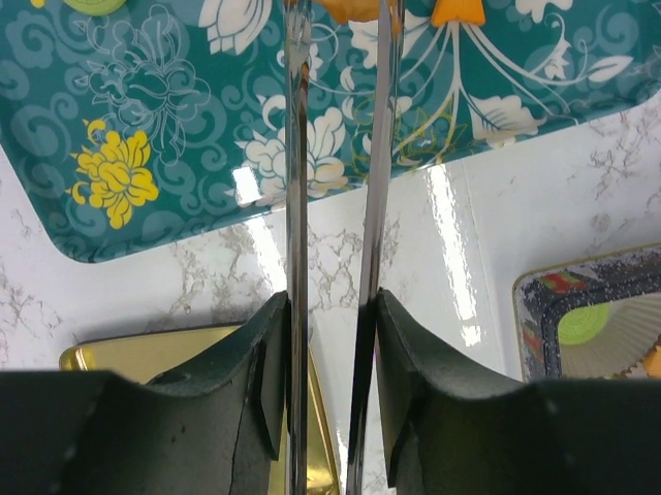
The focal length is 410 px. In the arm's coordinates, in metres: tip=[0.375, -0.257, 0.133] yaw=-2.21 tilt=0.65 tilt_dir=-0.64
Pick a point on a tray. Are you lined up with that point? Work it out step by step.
Tray: at (143, 139)
Going straight down, the gripper lands at: (333, 236)
Error right in the picture ≈ -0.115 m
Error up in the picture ≈ 0.062 m
Picture right, in the arm's axes = (cos(yaw), sin(yaw)) = (cos(-2.21), sin(-2.21)) = (-0.597, -0.803)
Picture up, in the arm's axes = (-sin(yaw), cos(yaw)) = (0.803, -0.597)
Move = error right × picture right + error up × picture up = -0.115 × (-0.597, -0.803) + 0.062 × (0.803, -0.597) = (0.118, 0.055) m
New position = tip + move = (0.375, -0.257) + (0.118, 0.055) = (0.493, -0.202) m
Distance to move = √(0.118² + 0.055²) = 0.130 m
Lined up (within 0.02 m)? 0.130 ≥ 0.02, so no
